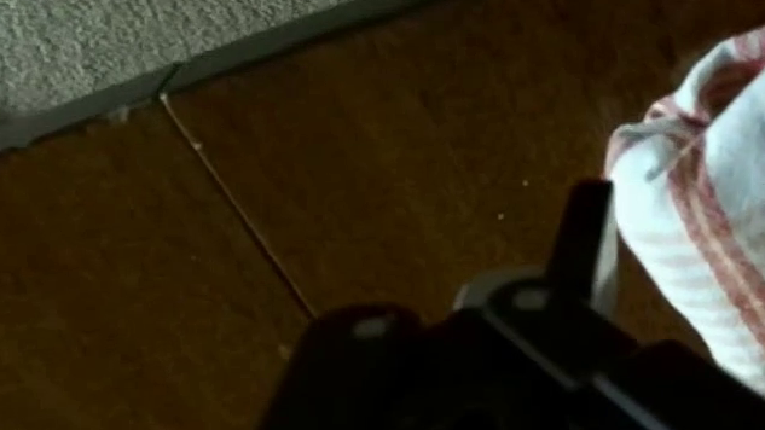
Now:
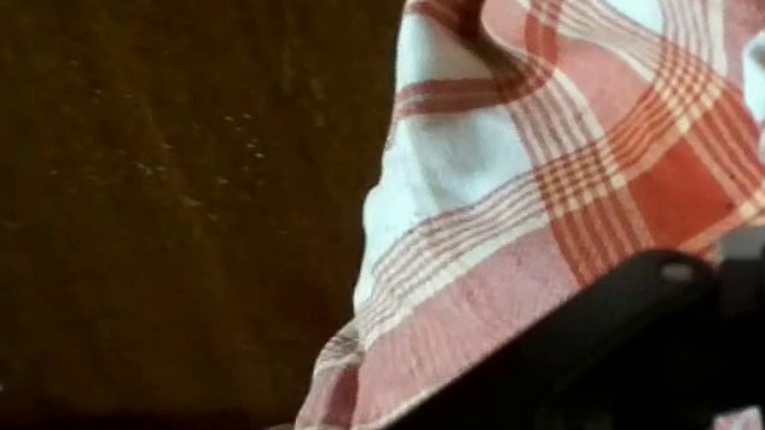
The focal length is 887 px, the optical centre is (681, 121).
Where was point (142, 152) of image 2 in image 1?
out of view
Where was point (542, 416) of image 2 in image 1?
on the gripper
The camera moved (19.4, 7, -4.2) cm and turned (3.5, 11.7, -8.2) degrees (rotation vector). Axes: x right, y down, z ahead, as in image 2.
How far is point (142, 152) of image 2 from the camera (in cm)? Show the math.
Same point in image 1: out of view, so can't triangulate
Depth by eye ≈ 29.2 cm
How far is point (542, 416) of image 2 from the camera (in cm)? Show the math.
Same point in image 1: it moves with the camera, so can't triangulate
Depth by eye ≈ 9.3 cm
